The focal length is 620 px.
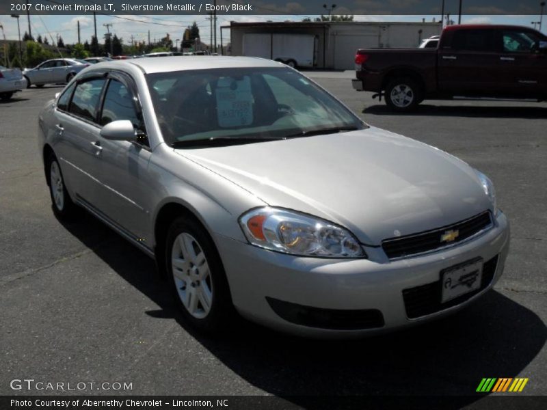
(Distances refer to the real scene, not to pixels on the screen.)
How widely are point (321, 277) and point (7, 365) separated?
1.75 metres

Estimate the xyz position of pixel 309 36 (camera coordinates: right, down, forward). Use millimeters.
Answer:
(2893, -13582, 49906)

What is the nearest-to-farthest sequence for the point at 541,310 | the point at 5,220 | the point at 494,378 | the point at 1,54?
1. the point at 494,378
2. the point at 541,310
3. the point at 5,220
4. the point at 1,54

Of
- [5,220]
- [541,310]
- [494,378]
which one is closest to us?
[494,378]

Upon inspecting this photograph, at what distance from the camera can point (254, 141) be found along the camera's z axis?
3.98 m

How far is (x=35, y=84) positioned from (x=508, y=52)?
24391 mm

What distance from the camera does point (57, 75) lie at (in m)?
30.6

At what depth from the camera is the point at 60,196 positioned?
19.1ft

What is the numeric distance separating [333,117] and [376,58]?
398 inches

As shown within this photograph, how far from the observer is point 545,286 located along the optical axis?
416 cm

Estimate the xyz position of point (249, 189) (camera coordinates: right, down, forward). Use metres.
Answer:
(-0.13, -0.08, 3.21)

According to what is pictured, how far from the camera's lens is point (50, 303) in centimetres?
406

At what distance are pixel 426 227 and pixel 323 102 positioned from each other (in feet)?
6.39

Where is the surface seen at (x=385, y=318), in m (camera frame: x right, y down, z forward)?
(0.54, 0.55, 2.97)

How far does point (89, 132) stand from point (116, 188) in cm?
78

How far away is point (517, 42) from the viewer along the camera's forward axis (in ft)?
44.4

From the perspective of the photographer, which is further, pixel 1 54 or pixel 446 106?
pixel 1 54

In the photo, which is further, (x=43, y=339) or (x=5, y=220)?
(x=5, y=220)

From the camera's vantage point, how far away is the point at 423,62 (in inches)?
546

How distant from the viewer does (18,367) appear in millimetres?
3262

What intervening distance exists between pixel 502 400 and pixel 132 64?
3.39 meters

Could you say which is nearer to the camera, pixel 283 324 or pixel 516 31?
pixel 283 324

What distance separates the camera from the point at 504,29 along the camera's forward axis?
538 inches
